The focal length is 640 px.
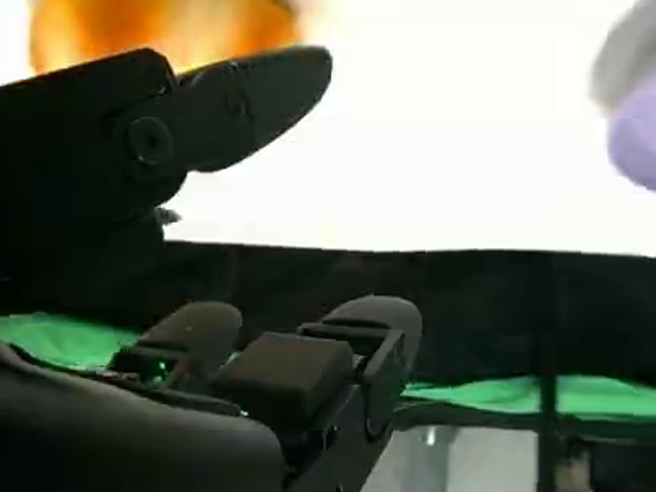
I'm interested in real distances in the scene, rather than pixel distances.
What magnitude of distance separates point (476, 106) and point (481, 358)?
0.598 metres

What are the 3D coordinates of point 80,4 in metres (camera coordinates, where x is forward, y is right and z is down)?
(0.212, -0.083, -0.081)

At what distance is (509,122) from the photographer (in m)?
0.321

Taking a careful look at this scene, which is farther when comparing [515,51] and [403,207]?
[403,207]

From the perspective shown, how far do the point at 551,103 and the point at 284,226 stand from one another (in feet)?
0.935

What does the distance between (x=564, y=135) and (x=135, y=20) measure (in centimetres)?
21.9

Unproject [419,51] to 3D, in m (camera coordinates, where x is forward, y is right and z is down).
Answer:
(0.265, 0.037, -0.079)

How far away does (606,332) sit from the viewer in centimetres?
82.7

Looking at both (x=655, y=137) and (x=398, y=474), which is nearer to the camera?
(x=655, y=137)

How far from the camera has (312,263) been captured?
0.885 metres

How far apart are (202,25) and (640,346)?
778mm

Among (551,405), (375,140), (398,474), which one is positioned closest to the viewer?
(375,140)

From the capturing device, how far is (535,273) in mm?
859

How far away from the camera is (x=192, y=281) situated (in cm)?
85.4

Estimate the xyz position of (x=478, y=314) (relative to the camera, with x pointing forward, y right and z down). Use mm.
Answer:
(856, 199, 92)

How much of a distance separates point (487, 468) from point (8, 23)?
1.636m

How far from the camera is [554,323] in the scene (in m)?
0.833

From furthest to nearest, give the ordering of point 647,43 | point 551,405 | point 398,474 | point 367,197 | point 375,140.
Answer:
point 398,474 → point 551,405 → point 367,197 → point 375,140 → point 647,43

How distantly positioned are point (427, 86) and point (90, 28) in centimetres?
14.8

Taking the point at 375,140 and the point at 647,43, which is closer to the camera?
the point at 647,43

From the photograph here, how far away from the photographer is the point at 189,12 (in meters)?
0.212

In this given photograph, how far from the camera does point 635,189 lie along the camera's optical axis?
392 mm

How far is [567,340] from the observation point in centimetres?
82.9
